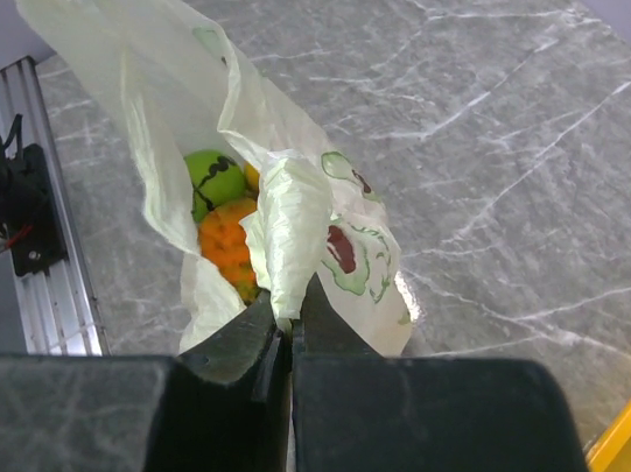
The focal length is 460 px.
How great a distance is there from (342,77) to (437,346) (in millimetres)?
357

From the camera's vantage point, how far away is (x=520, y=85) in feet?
1.76

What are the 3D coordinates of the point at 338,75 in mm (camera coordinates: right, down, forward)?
(31, -213, 599)

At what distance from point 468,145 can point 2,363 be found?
542 mm

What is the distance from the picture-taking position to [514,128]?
1.705 feet

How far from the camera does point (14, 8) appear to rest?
0.68 m

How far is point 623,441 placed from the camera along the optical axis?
347mm

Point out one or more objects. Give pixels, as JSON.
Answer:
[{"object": "green apple", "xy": [214, 178]}, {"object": "orange fruit", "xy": [225, 247]}]

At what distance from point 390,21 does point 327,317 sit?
0.61m

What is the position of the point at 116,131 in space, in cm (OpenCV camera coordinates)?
(-28.6, -15.1, 64.8)

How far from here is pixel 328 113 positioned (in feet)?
1.90

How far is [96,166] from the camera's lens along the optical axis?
0.63m

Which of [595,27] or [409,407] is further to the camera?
[595,27]

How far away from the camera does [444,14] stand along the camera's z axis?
0.60 metres

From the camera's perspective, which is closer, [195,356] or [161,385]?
[161,385]

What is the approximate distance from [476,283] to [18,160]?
634 millimetres

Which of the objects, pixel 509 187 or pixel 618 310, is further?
pixel 509 187

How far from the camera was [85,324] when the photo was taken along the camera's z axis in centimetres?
54.6
